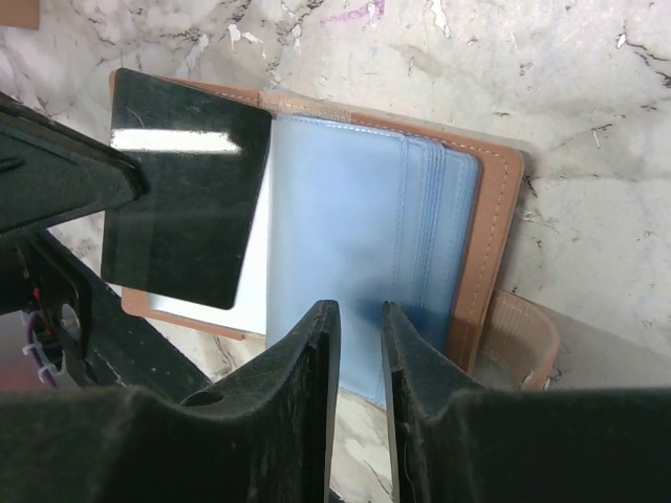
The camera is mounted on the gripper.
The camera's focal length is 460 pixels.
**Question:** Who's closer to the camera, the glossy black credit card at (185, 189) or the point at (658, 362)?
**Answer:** The point at (658, 362) is nearer the lens.

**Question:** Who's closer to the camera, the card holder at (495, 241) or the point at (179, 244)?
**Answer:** The card holder at (495, 241) is nearer the lens.

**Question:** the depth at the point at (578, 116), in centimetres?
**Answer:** Roughly 10.7 centimetres.

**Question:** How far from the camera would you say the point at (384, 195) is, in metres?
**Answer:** The point at (384, 195) sits about 0.137 metres away.

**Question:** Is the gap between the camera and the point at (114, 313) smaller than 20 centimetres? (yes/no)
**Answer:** no

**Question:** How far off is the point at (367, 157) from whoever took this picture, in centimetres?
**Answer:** The camera is 13.7 centimetres from the point at (367, 157).

